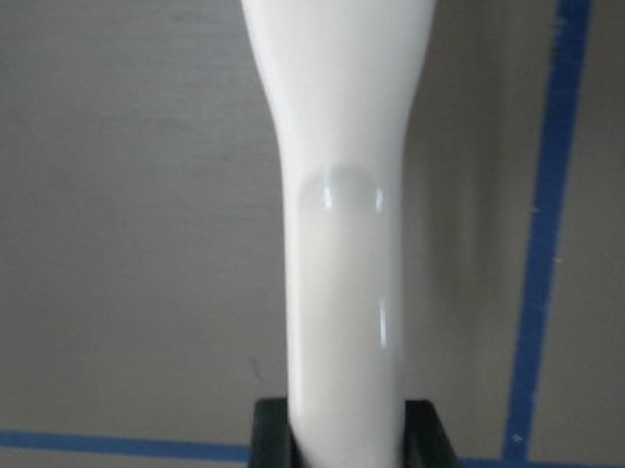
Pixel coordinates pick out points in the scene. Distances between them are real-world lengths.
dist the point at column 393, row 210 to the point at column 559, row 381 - 16.4 cm
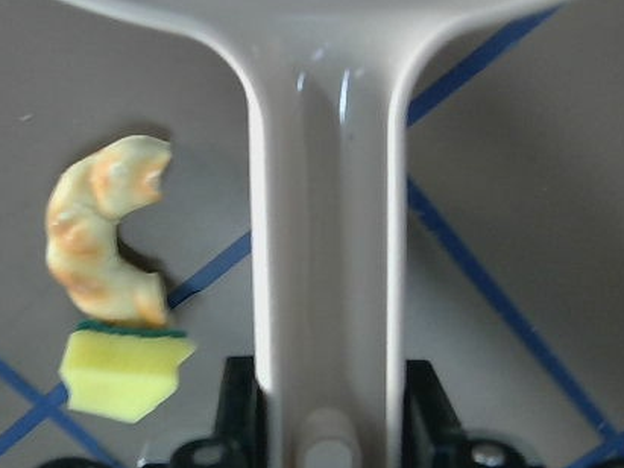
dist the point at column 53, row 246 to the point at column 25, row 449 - 12.9 cm
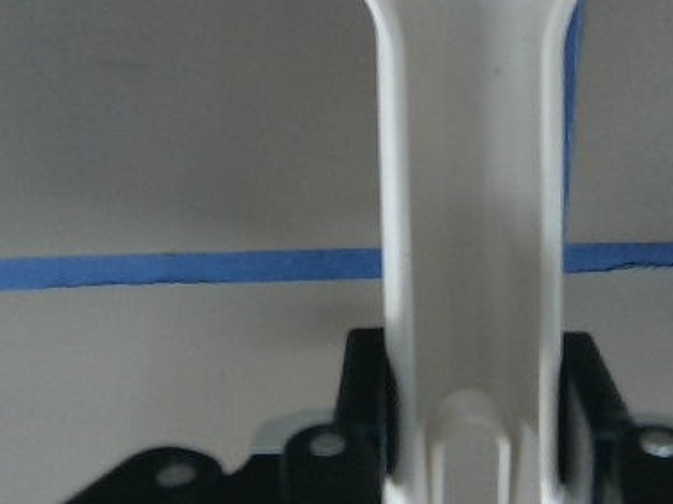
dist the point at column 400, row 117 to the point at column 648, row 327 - 13.3 cm
